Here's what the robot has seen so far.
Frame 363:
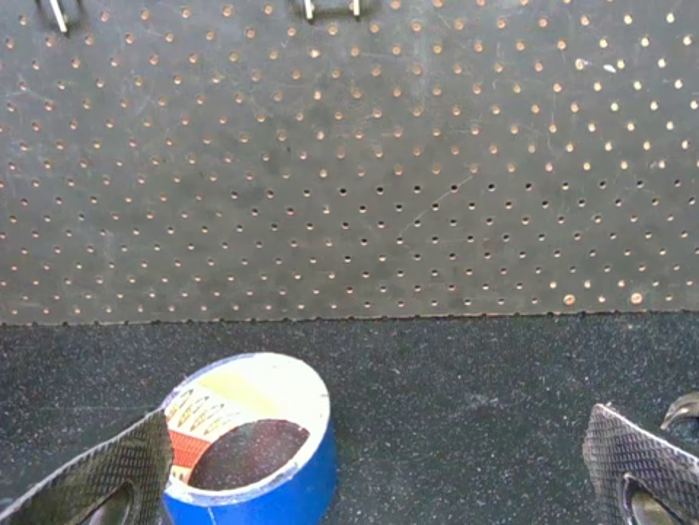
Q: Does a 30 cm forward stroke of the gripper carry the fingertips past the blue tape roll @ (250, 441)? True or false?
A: True
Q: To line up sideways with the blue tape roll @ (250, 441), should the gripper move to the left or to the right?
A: Left
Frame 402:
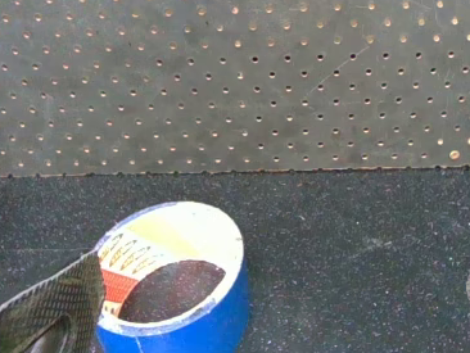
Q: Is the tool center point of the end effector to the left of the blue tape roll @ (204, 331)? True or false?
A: False
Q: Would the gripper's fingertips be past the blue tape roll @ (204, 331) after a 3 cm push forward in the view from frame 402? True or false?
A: False
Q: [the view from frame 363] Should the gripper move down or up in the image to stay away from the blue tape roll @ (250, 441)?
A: Up
